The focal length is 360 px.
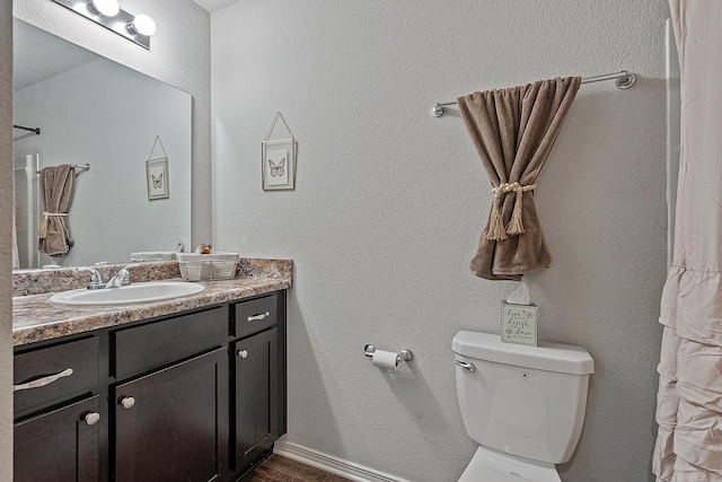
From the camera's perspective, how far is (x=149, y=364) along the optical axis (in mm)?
1229

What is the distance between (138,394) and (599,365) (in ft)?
5.18

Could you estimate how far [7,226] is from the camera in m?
0.46

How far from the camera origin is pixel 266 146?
1.95 m

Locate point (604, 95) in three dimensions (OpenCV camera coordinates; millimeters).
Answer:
(845, -506, 1258)

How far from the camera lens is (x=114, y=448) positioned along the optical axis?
112 cm

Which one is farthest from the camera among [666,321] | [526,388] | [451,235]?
[451,235]

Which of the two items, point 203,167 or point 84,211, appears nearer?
point 84,211

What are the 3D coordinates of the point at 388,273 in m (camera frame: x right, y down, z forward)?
(0.13, 0.15, 1.64)

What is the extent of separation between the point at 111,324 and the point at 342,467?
126 cm

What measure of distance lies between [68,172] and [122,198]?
24 cm

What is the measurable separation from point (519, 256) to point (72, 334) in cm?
141

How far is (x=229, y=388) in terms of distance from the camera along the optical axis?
5.10 ft

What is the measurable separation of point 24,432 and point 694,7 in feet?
6.46

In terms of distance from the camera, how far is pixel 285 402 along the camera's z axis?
6.27ft

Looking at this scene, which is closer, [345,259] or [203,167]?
[345,259]

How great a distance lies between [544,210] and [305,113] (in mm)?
1210

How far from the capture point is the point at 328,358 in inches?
70.6

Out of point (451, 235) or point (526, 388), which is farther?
point (451, 235)

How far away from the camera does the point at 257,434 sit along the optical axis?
1.71 meters

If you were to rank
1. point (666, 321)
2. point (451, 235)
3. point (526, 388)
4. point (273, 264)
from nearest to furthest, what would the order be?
point (666, 321) → point (526, 388) → point (451, 235) → point (273, 264)

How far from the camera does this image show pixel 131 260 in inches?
70.9

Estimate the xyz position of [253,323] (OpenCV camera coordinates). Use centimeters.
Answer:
(-50, 38, 168)
